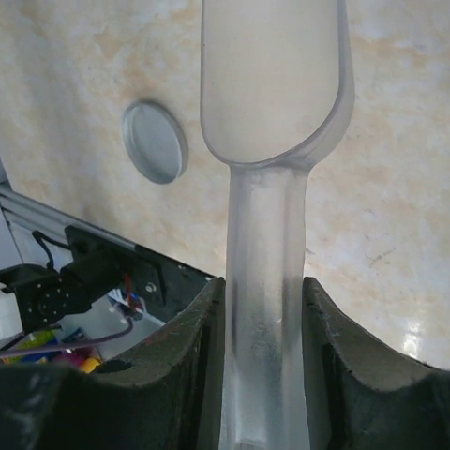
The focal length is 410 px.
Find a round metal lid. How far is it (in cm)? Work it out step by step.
Pixel: (154, 140)
Opposite edges: (137, 102), (171, 181)
Size in pixels = √((171 - 137)² + (181 - 102)²) = 86 px
Real size ≈ 8.6 cm
Distance = focal length · real size / size in pixels = 410 · 8.6 / 86 = 41.0 cm
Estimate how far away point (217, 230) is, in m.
0.43
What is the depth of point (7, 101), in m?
0.55
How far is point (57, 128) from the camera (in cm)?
51.3
